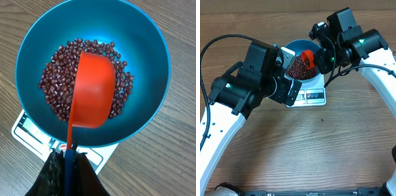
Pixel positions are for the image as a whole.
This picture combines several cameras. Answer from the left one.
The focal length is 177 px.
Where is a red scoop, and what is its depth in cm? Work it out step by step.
Pixel: (91, 90)
Opposite edges: (72, 99), (111, 106)
Apparent size = sqrt((111 - 72)**2 + (106 - 99)**2) = 40 px
Actual size ~ 3.0 cm
Depth = focal length * actual size / apparent size = 177 * 3.0 / 40 = 13.3 cm
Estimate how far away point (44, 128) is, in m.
0.20
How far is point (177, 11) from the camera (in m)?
0.28
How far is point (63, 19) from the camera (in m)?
0.22
